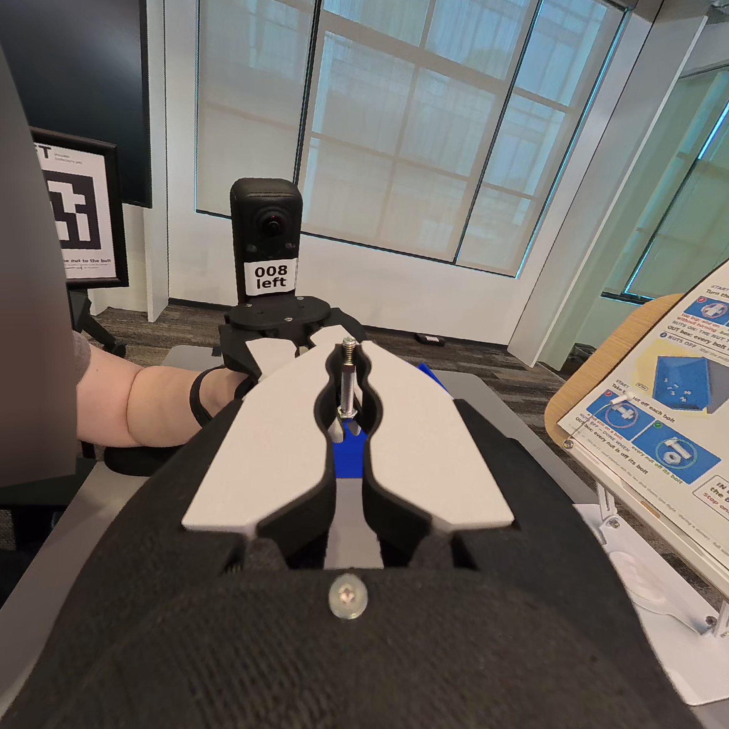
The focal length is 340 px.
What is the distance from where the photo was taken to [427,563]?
58 mm

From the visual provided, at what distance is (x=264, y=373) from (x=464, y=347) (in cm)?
350.0

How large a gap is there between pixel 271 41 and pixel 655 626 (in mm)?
3170

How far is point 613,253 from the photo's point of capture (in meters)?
3.061

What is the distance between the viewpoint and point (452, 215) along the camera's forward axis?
301.1 cm

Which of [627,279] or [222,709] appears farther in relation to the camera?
[627,279]

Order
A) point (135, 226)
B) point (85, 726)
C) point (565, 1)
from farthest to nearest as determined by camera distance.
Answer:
point (565, 1) > point (135, 226) > point (85, 726)

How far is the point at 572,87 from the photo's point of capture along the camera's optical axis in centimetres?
276.3

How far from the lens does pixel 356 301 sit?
121.73 inches

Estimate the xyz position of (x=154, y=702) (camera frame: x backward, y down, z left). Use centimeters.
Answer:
(-4.0, 4.1, 2.6)

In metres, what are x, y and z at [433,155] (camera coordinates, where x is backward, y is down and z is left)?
(-2.744, -1.713, -0.547)

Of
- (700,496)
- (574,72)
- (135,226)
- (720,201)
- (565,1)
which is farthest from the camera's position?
(720,201)

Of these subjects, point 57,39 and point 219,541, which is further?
point 57,39

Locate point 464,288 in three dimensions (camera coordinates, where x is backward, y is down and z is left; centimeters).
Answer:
(-328.6, -74.5, -95.2)

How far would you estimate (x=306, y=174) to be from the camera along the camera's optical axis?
101.82 inches

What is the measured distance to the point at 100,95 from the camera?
100.6cm

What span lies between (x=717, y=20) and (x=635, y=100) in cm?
52.4

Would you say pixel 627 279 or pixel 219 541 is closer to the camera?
pixel 219 541

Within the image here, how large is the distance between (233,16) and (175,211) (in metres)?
1.265

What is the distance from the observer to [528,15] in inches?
97.31

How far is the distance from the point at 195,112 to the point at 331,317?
2799 millimetres

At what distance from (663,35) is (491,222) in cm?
162.6

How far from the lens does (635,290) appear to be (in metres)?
3.858
